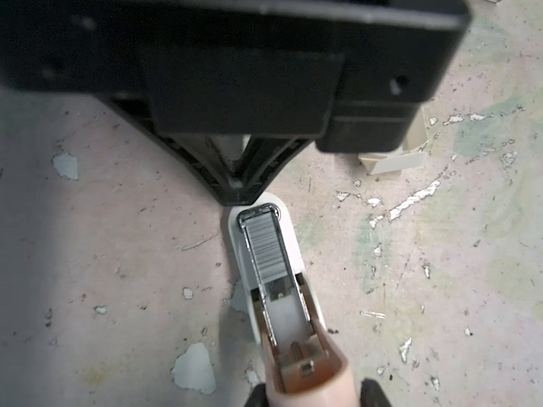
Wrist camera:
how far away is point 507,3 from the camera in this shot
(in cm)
16.9 cm
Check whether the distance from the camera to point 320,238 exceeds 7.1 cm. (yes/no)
yes
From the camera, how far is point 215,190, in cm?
13.2 cm
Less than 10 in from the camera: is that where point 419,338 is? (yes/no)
yes
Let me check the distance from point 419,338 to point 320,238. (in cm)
6.7 cm
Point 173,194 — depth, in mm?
157 mm
